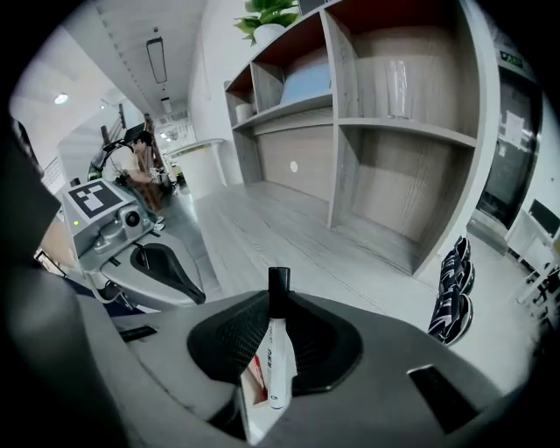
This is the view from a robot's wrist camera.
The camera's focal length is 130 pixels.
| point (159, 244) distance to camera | 4.7 inches. |
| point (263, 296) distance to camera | 3.7 inches. |
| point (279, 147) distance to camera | 22.7 inches. |
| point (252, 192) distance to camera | 25.9 inches. |
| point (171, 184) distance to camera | 128.0 inches. |
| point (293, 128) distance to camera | 18.1 inches. |
